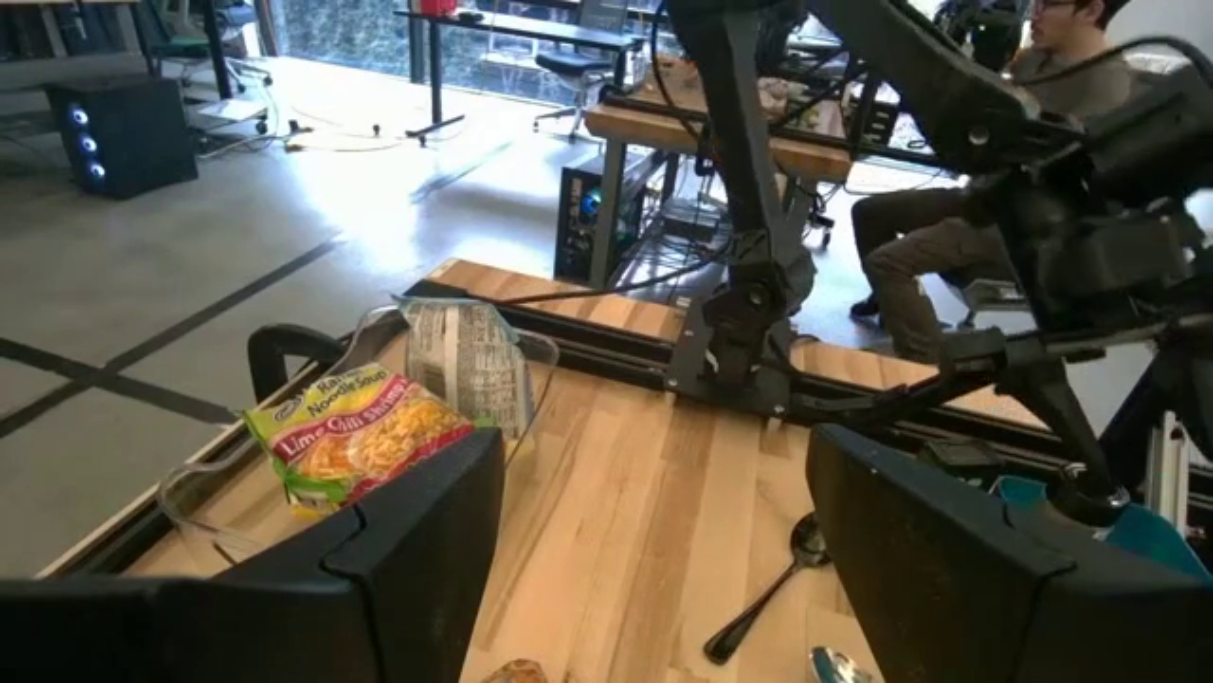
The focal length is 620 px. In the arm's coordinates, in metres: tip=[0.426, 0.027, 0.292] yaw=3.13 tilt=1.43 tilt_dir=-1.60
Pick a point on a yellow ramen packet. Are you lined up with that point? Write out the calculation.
Yellow ramen packet: at (364, 425)
Spot straight below the gripper: below the image
Offset right in the image ≈ -0.156 m
Offset up in the image ≈ 0.253 m
Image right, in the arm's axes = (cos(yaw), sin(yaw)) = (cos(3.13), sin(3.13)) = (-1.000, 0.012)
Image up, in the arm's axes = (-sin(yaw), cos(yaw)) = (-0.012, -1.000)
Move = offset right · image right + offset up · image up = -0.156 · (-1.000, 0.012) + 0.253 · (-0.012, -1.000) = (0.153, -0.255) m
New position = tip + move = (0.426, 0.027) + (0.153, -0.255) = (0.579, -0.228) m
Length of the move = √(0.153² + (-0.255)²) = 0.297 m
Lined up (within 0.02 m)? 0.297 ≥ 0.02, so no
